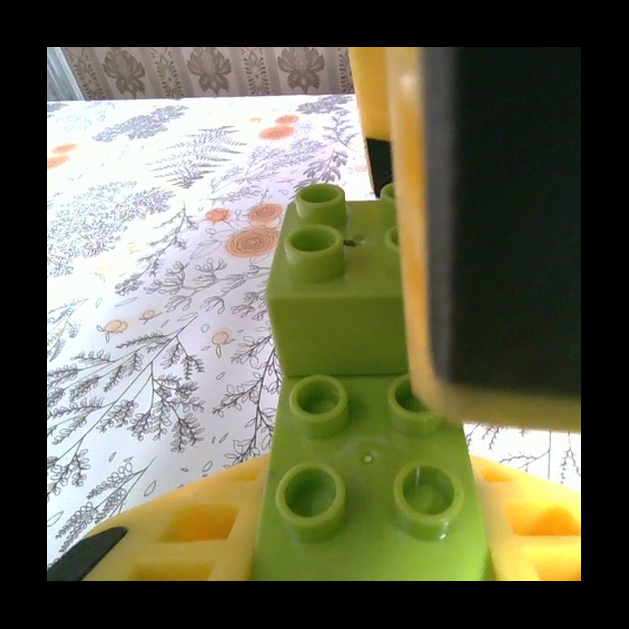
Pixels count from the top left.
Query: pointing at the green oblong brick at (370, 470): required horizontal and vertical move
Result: left 0.0 inches, up 0.9 inches
